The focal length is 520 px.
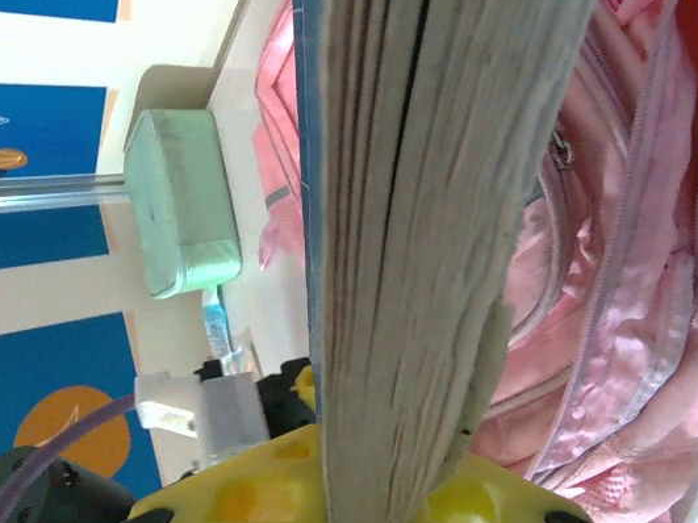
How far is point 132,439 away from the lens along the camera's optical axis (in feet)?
2.740

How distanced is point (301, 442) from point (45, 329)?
2.940ft

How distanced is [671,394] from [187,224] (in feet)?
2.007

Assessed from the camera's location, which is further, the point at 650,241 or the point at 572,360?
the point at 572,360

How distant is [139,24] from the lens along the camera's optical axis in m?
0.631

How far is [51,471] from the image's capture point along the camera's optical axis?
222mm

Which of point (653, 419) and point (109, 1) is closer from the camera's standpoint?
point (653, 419)

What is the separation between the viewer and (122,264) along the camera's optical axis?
922mm

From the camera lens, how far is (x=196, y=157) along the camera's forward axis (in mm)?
717

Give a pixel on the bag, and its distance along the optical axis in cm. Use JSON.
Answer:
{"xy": [630, 280], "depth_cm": 18.4}

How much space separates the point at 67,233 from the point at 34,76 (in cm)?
31.4

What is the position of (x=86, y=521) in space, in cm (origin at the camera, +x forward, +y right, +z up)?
(22.6, -11.7, -11.5)

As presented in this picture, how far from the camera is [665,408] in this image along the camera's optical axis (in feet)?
0.665

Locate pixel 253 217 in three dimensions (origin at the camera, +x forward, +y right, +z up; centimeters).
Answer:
(67.7, -12.5, 5.7)

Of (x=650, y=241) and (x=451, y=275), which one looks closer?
(x=451, y=275)

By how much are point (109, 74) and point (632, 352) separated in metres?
0.724

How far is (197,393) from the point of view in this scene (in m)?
0.221

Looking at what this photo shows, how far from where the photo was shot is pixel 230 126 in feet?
2.293
